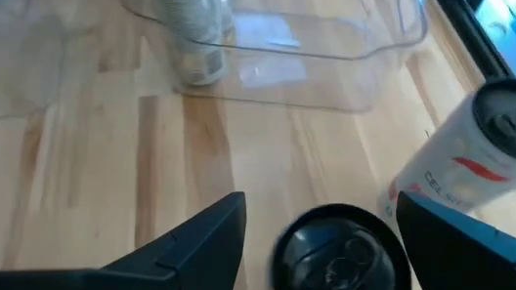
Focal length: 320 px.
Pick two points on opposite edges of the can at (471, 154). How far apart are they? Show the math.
Real size ≈ 5.4 cm
Endpoints: (451, 113), (492, 197)
Size in pixels = √((492 − 451)² + (197 − 113)²) = 93 px
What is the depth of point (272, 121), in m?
0.336
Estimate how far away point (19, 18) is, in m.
0.369
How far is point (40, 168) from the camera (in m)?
0.286
